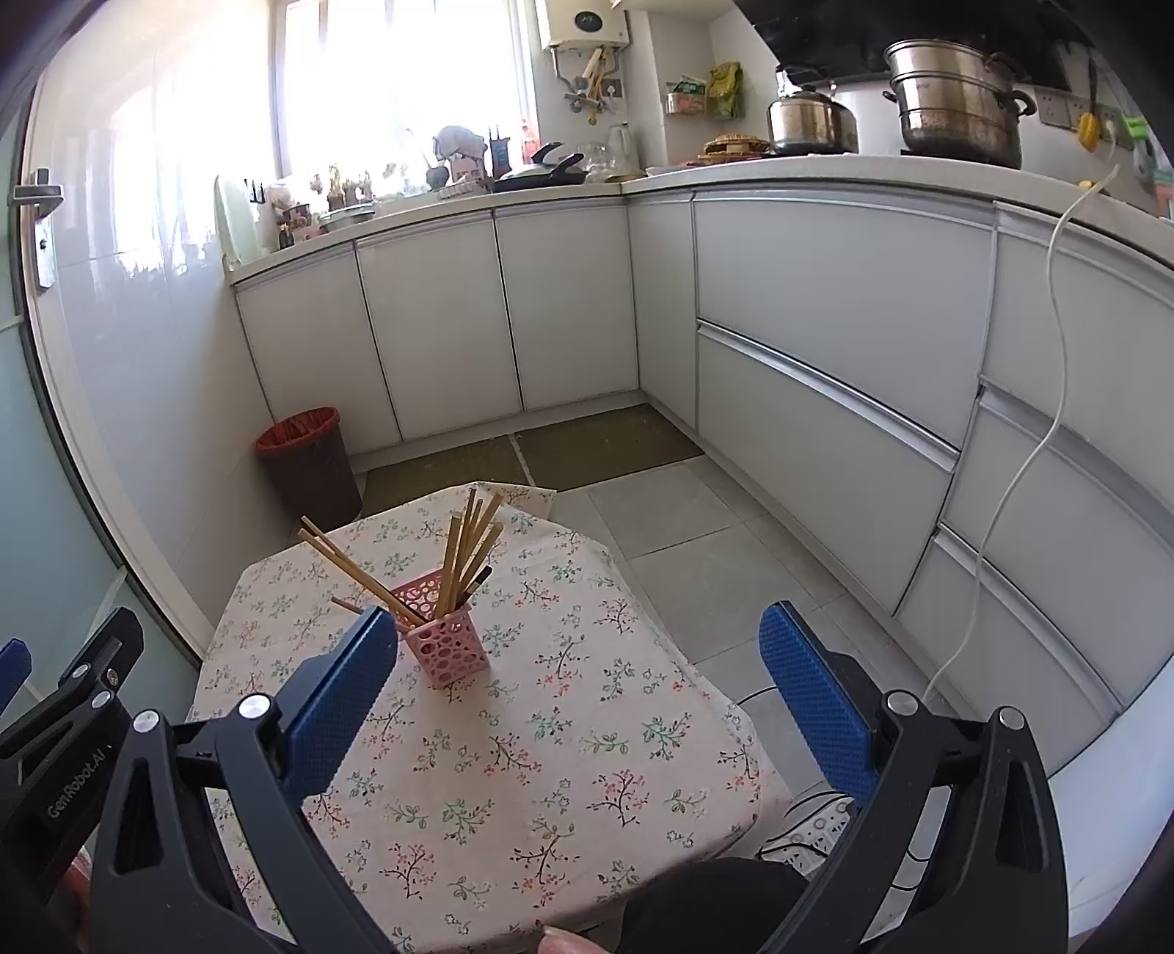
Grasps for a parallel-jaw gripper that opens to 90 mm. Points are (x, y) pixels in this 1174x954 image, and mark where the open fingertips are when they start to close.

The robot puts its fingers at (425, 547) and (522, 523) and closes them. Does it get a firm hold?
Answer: Yes

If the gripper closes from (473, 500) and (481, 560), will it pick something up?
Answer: No

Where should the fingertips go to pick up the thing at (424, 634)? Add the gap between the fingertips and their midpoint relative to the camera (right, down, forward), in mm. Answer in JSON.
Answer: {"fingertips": [[421, 545], [512, 515]], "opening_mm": 82, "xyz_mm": [-94, 38, 370]}

